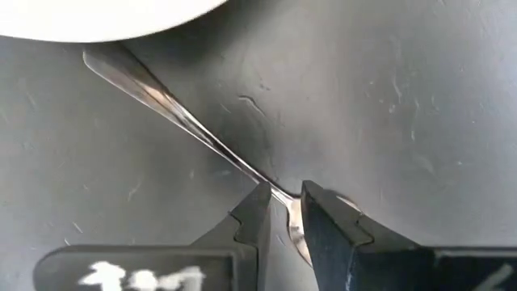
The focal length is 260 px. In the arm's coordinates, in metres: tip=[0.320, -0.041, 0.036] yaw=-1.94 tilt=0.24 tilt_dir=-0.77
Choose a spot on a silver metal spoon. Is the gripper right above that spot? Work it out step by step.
Silver metal spoon: at (108, 59)
Where the gripper would land: (269, 166)
Gap right in the picture ≈ -0.085 m
Gap up in the picture ≈ 0.059 m
Picture right, in the arm's axes = (cos(yaw), sin(yaw)) = (cos(-1.94), sin(-1.94)) = (-0.361, -0.933)
Picture up, in the arm's axes = (-sin(yaw), cos(yaw)) = (0.933, -0.361)
Move = gap right * picture right + gap up * picture up = -0.085 * (-0.361, -0.933) + 0.059 * (0.933, -0.361) = (0.086, 0.058) m
New position = tip + move = (0.320, -0.041) + (0.086, 0.058) = (0.406, 0.017) m
Distance to move = sqrt(0.086^2 + 0.058^2) = 0.104 m
Lined up (within 0.02 m)? 0.104 >= 0.02, so no
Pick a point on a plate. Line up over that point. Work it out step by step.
Plate: at (54, 20)
Where the gripper would land: (269, 166)
Gap right in the picture ≈ -0.079 m
Gap up in the picture ≈ 0.063 m
Picture right, in the arm's axes = (cos(yaw), sin(yaw)) = (cos(-1.94), sin(-1.94)) = (-0.361, -0.933)
Picture up, in the arm's axes = (-sin(yaw), cos(yaw)) = (0.933, -0.361)
Move = gap right * picture right + gap up * picture up = -0.079 * (-0.361, -0.933) + 0.063 * (0.933, -0.361) = (0.087, 0.051) m
New position = tip + move = (0.320, -0.041) + (0.087, 0.051) = (0.407, 0.010) m
Distance to move = sqrt(0.087^2 + 0.051^2) = 0.101 m
Lined up before the move (within 0.02 m)? 0.101 >= 0.02, so no
